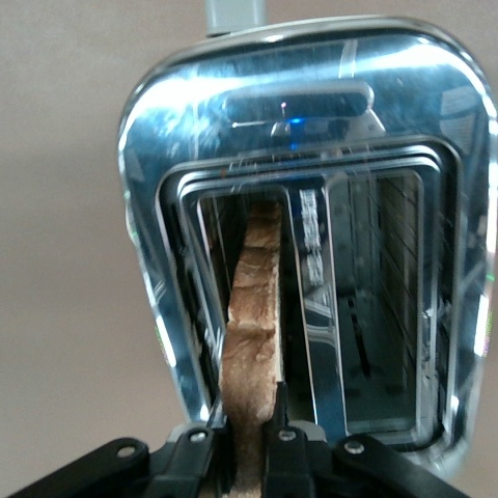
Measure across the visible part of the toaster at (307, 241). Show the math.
Real size: about 15.3 cm
Edges: (129, 236), (495, 248)
Apparent size = sqrt((495 - 129)^2 + (248 - 236)^2) = 366 px
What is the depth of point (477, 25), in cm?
28.8
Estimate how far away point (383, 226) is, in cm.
20.1
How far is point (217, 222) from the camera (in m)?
0.169
